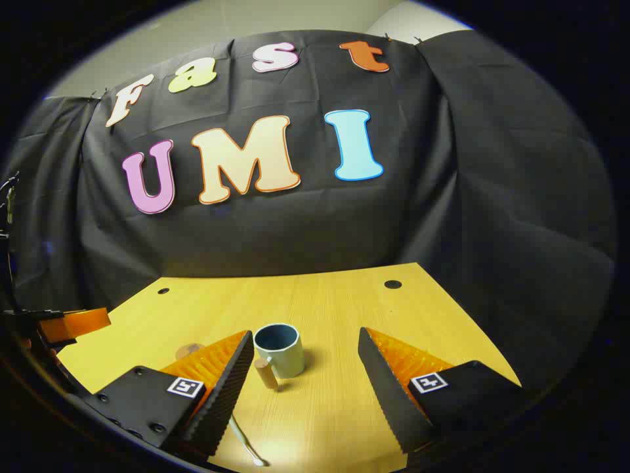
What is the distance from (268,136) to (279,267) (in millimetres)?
522

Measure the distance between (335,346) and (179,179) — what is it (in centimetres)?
77.0

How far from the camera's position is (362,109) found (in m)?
0.618

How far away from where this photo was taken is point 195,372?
0.074 meters

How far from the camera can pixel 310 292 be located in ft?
1.880

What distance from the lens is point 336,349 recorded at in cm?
34.4

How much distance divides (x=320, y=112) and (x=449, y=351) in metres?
0.852

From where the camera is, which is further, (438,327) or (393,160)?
(393,160)

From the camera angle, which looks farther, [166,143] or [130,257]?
[130,257]

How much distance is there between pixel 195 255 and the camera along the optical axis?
0.705 meters

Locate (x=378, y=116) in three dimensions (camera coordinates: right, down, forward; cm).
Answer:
(23.6, -49.0, 62.1)

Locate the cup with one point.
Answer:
[279, 350]

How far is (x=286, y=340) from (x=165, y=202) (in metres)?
0.698

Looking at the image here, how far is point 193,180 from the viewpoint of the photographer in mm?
636

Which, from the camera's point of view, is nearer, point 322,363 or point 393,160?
point 322,363

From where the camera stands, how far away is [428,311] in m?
0.419

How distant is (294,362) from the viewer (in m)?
0.271

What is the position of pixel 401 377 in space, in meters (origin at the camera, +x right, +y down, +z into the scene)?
(0.045, 0.080, 0.077)
